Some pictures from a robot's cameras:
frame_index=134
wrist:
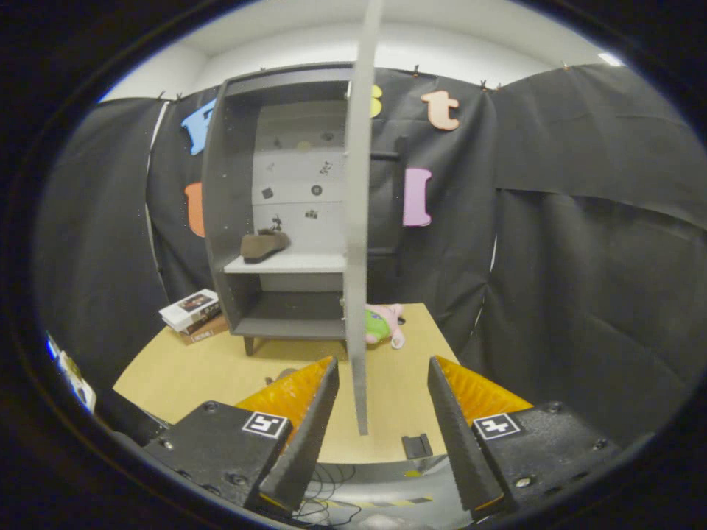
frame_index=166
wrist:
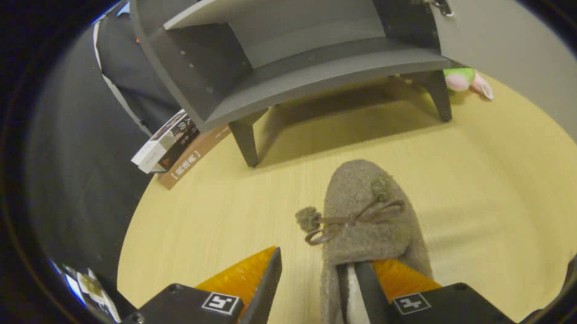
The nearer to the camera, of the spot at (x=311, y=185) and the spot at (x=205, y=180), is the spot at (x=311, y=185).
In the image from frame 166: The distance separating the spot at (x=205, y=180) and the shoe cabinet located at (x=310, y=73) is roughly 343mm.
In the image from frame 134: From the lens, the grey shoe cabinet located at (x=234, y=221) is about 671mm away.
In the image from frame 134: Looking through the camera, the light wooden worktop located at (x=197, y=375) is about 558mm away.
